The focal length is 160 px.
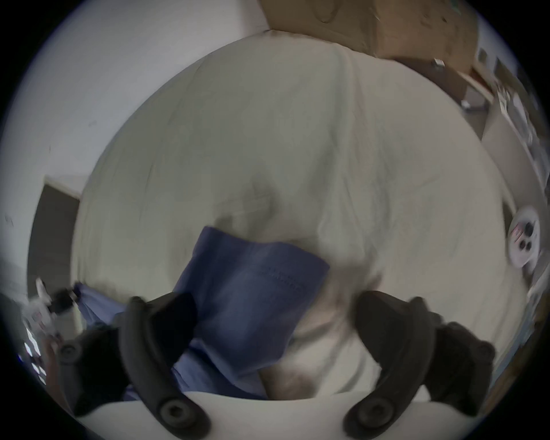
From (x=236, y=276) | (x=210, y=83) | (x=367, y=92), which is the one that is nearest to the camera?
(x=236, y=276)

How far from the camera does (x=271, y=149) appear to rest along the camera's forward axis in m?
0.123

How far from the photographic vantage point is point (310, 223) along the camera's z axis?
0.100 metres

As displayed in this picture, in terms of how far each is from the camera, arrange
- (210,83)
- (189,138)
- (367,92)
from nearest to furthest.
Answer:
(367,92)
(189,138)
(210,83)

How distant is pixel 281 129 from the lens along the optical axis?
0.127m

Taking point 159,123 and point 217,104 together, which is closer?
point 217,104

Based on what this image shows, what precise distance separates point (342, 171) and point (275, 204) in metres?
0.052

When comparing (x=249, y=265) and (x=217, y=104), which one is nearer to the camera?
(x=249, y=265)

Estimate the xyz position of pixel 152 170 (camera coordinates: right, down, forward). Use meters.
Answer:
(-0.165, -0.068, 0.171)

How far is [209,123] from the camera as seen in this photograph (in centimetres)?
16.1

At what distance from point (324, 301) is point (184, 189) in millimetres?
149

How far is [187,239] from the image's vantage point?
0.121 metres

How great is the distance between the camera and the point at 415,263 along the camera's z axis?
0.075 m

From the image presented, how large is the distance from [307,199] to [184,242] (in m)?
0.104

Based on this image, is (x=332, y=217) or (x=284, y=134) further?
(x=284, y=134)

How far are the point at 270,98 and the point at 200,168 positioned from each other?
106 millimetres

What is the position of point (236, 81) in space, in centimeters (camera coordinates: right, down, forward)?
(-5.9, -21.1, 18.4)

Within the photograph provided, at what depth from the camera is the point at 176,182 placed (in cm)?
14.5

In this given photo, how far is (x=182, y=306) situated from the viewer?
0.205 ft

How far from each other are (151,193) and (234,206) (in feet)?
0.408

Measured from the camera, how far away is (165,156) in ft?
0.554

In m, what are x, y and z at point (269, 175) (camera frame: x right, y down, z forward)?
(-0.004, -0.033, 0.116)

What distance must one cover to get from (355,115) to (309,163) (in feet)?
0.223
